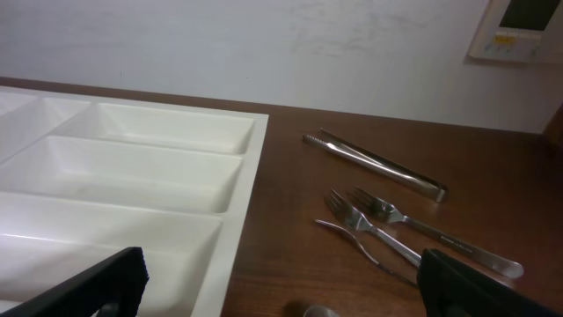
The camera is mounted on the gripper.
> Suppose a person claims the slim steel utensil located at <339, 146> is closer to the lens than the thin metal utensil located at <337, 228>. Is that person right or wrong?
1: wrong
2: right
1
> With depth measured from the camera, does `depth(the thin metal utensil located at <337, 228>) > depth(the slim steel utensil located at <339, 146>)` hold?
1: yes
2: no
2
> Compared with the slim steel utensil located at <339, 146>, does the thin metal utensil located at <337, 228> have more room between it and the photo's bottom edge?
1: yes
2: no
2
